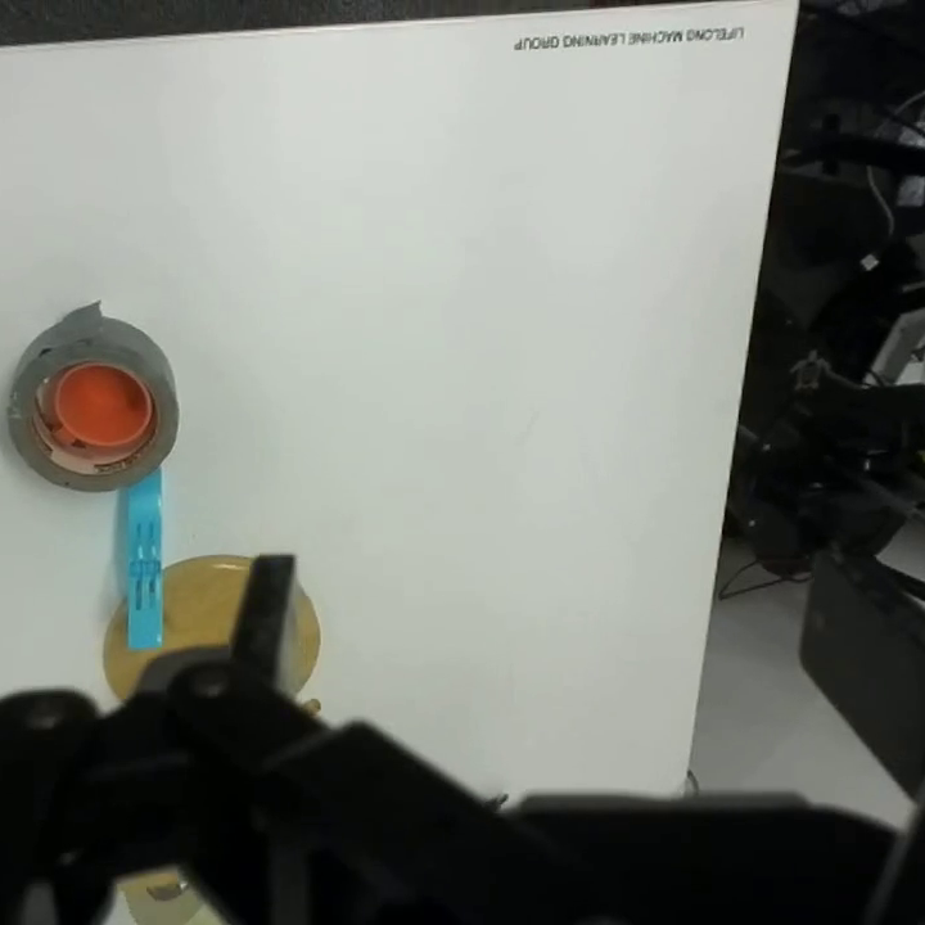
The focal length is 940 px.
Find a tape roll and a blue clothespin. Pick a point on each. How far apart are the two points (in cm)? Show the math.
Tape roll: at (90, 396), depth ≈ 59.5 cm
Blue clothespin: at (141, 496), depth ≈ 62.8 cm
Difference across the image ≈ 6.9 cm
Depth difference = 62.8 − 59.5 = 3.3 cm
Distance = √(difference across the image² + depth difference²) = √(6.9² + 3.3²) = 7.6 cm
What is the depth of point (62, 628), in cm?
70.3
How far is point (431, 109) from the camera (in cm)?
59.8
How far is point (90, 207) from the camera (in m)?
0.575
